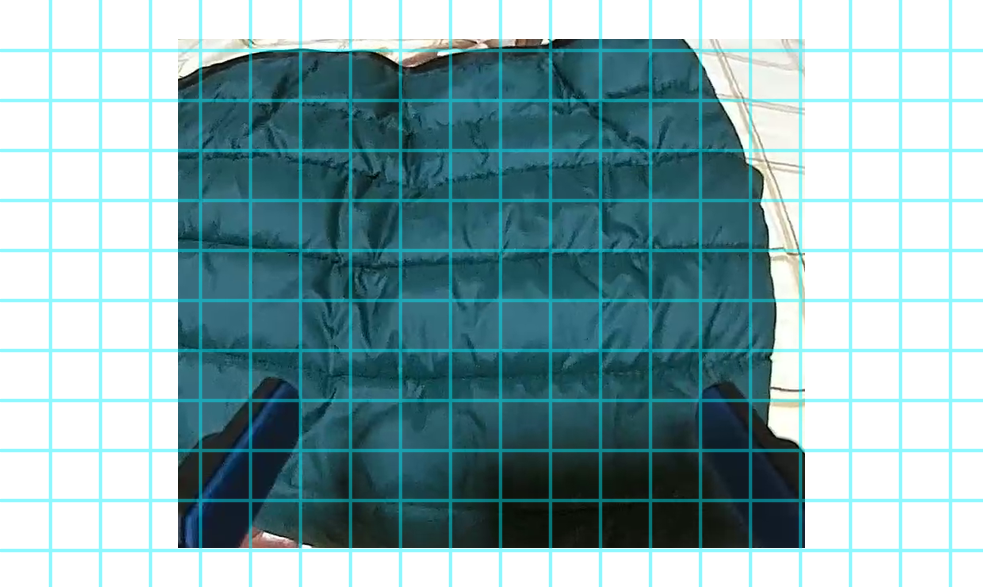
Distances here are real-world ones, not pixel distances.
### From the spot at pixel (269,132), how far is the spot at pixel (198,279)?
3.0 inches.

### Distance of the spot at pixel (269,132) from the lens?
7.6 inches.

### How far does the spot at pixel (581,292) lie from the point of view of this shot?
6.4 inches.

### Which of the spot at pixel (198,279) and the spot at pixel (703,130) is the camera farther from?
The spot at pixel (703,130).

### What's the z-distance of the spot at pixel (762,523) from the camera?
2.9 inches.

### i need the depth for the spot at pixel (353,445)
5.9 inches.

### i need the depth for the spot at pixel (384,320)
6.4 inches.

